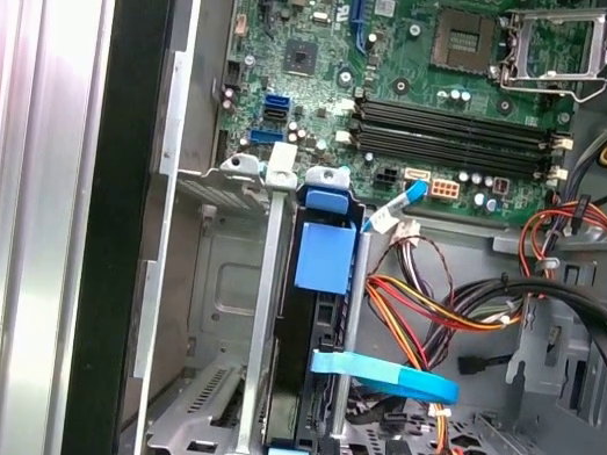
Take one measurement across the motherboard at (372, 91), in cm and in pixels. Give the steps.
Actual size: about 24.4 cm
Edges: (226, 74), (572, 116)
Apparent size = sqrt((572 - 226)^2 + (116 - 74)^2) = 349 px
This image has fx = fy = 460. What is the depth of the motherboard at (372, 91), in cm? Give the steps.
Depth = focal length * actual size / apparent size = 460 * 24.4 / 349 = 32.2 cm
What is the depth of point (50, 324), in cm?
33.5
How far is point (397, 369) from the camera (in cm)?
17.8
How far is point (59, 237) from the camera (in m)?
0.332
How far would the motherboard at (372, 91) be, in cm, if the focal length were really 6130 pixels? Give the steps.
Depth = focal length * actual size / apparent size = 6130 * 24.4 / 349 = 428.6 cm
